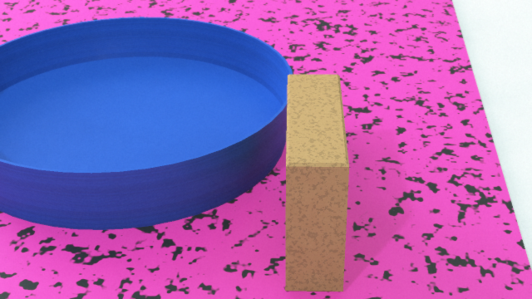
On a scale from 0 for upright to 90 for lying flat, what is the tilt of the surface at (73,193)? 6 deg.
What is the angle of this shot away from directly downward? 60 deg.
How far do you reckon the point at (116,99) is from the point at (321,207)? 14.4cm.
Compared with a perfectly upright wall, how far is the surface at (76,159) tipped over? 90 deg.
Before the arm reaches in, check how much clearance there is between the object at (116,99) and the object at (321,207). 0.7cm.
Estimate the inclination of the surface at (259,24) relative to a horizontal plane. 0 deg.
